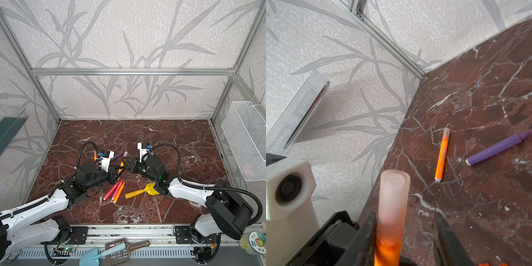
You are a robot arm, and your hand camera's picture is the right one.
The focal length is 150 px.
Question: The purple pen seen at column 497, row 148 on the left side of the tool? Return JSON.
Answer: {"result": false}

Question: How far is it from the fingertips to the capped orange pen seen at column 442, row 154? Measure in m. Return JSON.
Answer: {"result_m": 0.288}

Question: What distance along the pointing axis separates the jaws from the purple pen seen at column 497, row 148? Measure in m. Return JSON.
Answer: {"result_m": 0.161}

